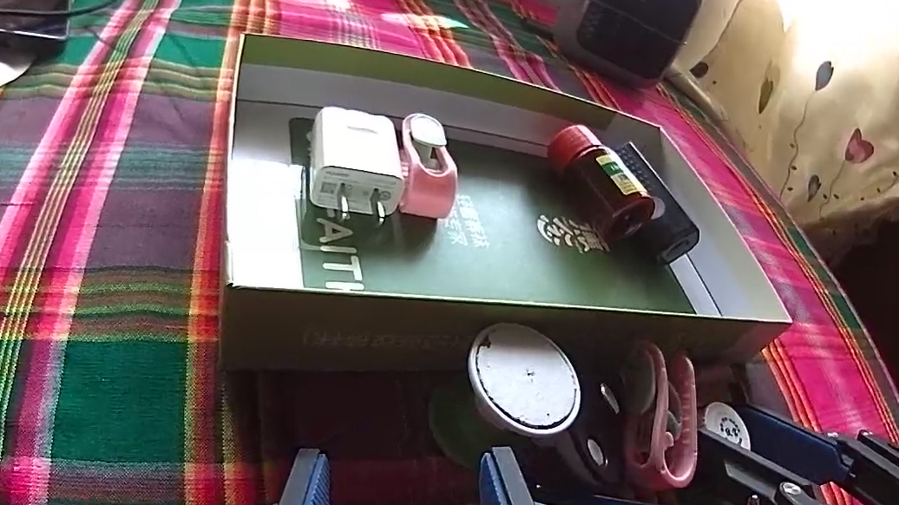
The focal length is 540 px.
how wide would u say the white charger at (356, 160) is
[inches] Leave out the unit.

1.3

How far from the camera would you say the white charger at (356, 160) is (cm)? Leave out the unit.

18.6

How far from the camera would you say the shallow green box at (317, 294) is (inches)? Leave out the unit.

4.9

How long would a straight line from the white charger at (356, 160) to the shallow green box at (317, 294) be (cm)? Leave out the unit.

8.0

